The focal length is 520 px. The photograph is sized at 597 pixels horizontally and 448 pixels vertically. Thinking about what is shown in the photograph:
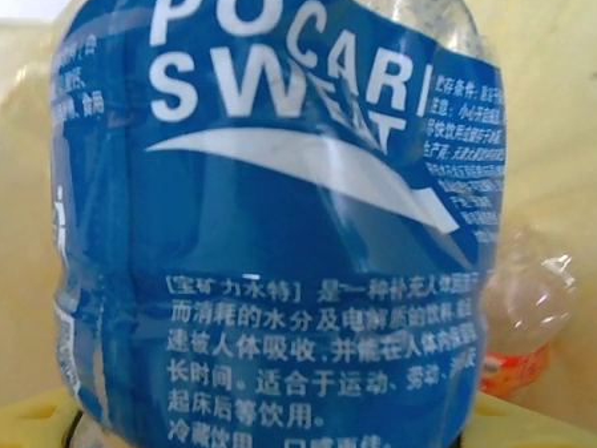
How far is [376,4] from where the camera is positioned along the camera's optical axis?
70 mm

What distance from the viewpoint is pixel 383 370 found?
0.068m

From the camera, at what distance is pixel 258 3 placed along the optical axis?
2.52 inches

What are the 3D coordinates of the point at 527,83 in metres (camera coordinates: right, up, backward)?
(0.103, 0.064, -0.245)

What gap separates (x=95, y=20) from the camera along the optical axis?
0.227 ft

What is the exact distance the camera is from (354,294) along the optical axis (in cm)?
6.7

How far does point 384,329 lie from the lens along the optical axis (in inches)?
2.69

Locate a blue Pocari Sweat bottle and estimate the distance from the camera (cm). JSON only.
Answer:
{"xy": [274, 238], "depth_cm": 6.5}

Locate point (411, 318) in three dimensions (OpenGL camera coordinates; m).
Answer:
(0.015, -0.012, -0.070)

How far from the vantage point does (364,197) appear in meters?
0.068

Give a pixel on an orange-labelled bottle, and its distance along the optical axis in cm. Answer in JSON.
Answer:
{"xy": [519, 336], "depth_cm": 26.8}

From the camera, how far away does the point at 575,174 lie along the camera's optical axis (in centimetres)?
25.3

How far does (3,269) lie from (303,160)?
10.9 centimetres

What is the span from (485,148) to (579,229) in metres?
0.207

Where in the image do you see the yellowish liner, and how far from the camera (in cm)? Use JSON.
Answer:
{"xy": [585, 65], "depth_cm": 22.1}

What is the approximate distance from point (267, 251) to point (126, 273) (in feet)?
0.065
